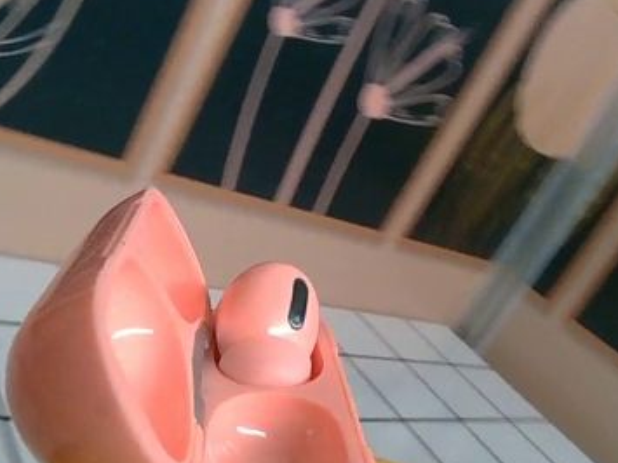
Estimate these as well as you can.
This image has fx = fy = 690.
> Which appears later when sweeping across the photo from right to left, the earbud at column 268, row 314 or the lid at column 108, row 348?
the lid
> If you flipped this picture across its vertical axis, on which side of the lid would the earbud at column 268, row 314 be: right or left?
left
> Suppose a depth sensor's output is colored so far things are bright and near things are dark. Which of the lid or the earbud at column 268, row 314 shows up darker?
the lid
